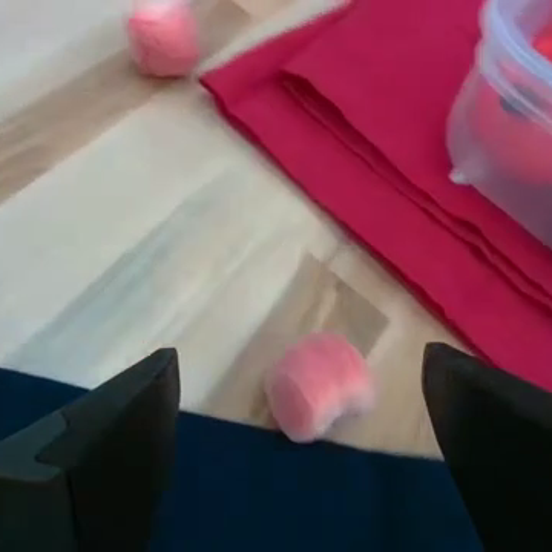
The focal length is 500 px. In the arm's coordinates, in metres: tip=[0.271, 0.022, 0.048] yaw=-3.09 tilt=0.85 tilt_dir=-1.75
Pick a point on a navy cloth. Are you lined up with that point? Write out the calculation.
Navy cloth: at (270, 496)
Going straight down, the gripper lands at: (240, 418)
Gap right in the image ≈ 0.010 m
Gap up in the image ≈ -0.023 m
Image right, in the arm's axes = (cos(yaw), sin(yaw)) = (cos(-3.09), sin(-3.09)) = (-0.999, -0.052)
Image up, in the arm's axes = (-sin(yaw), cos(yaw)) = (0.052, -0.999)
Move = gap right · image right + gap up · image up = 0.010 · (-0.999, -0.052) + (-0.023) · (0.052, -0.999) = (-0.011, 0.022) m
Goal = tip + move = (0.271, 0.022) + (-0.011, 0.022) = (0.260, 0.044) m
Distance to move = √((-0.011)² + 0.022²) = 0.025 m
Lined up (within 0.02 m)? 0.025 ≥ 0.02, so no
